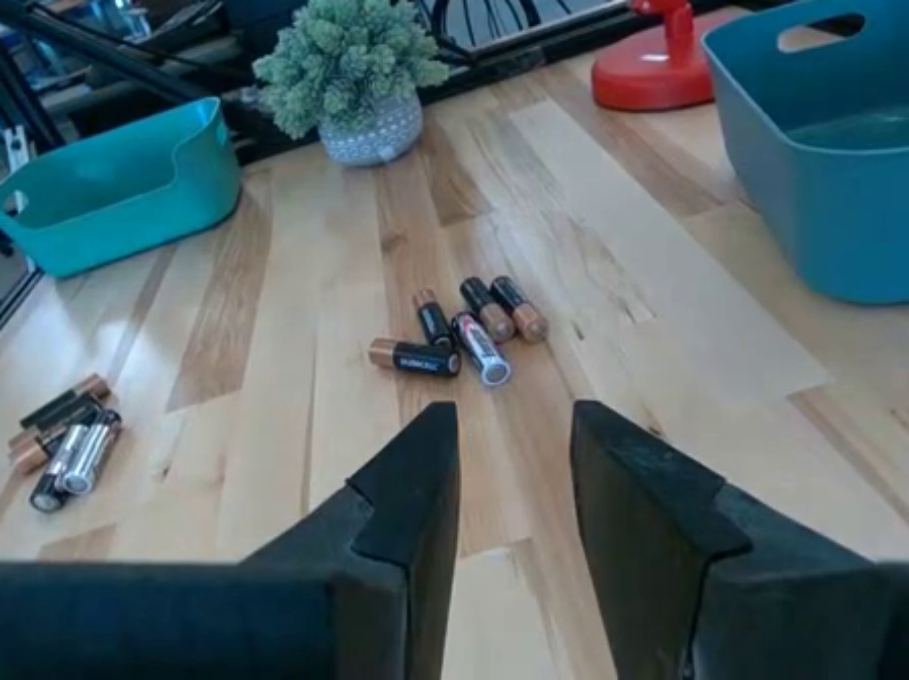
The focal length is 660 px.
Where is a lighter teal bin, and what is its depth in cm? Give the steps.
Pixel: (122, 211)
Endpoints: (5, 232), (233, 153)
Span in the image = √((233 − 5)² + (232 − 153)²) = 241 px
Physical span ≈ 19.7 cm
Depth = focal length × physical span / span in the image = 660 × 19.7 / 241 = 54.0 cm
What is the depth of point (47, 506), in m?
0.320
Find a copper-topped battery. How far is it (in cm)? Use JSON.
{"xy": [501, 326], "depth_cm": 33.2}
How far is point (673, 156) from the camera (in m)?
0.445
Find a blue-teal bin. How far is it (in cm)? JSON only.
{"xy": [905, 130], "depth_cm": 37.8}
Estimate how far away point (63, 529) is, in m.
0.313
